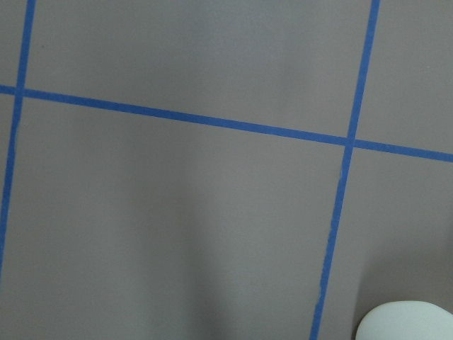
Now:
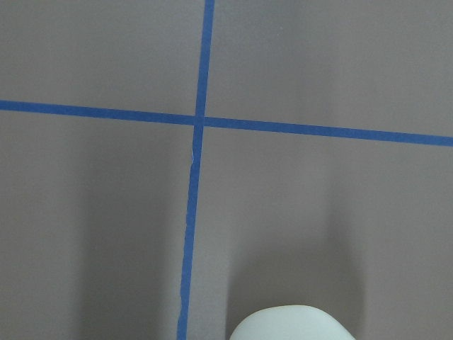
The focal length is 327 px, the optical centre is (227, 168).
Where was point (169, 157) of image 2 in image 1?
[320, 172]
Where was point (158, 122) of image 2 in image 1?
[314, 140]
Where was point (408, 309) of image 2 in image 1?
out of view
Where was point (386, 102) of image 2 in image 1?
out of view
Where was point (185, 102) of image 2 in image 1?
[339, 125]
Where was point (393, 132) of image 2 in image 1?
out of view
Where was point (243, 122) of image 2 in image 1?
[388, 147]
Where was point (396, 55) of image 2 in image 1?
out of view
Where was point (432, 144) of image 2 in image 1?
out of view
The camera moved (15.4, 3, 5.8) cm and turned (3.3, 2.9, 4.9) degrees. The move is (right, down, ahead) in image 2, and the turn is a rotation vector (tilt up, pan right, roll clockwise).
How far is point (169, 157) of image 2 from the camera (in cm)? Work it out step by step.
In image 1: (320, 172)
Lens distortion: small
Without the rotation = (320, 172) rotated by (-3.3, -2.9, -4.9) degrees = (303, 184)
Shift in x = 303 - 169 = 134 px
Pixels from centre = 303 - 227 = 76 px
Depth = (focal length * move right - pixels from centre * move ahead) / shift = (327 * 15.4 - 76 * 5.8) / 134 = (5035.8 - 440.8) / 134 = 4595 / 134 = 34.3 cm
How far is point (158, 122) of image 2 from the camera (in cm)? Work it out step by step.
In image 1: (314, 140)
Lens distortion: small
Without the rotation = (314, 140) rotated by (-3.3, -2.9, -4.9) degrees = (294, 153)
Shift in x = 294 - 158 = 136 px
Pixels from centre = 294 - 227 = 67 px
Depth = (focal length * move right - pixels from centre * move ahead) / shift = (327 * 15.4 - 67 * 5.8) / 136 = (5035.8 - 388.6) / 136 = 4647.2 / 136 = 34.2 cm
